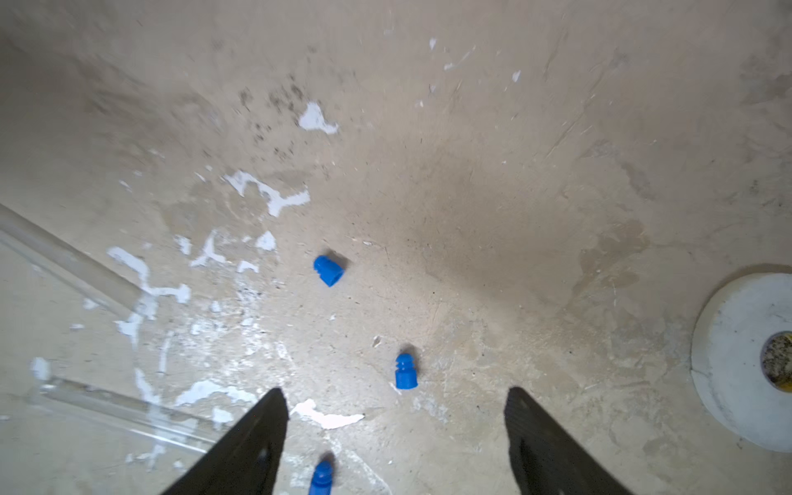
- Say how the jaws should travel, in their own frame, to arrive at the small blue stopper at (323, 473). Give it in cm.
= 5.2 left / 13.5 down / 4.7 forward
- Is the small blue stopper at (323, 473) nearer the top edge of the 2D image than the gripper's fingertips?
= no
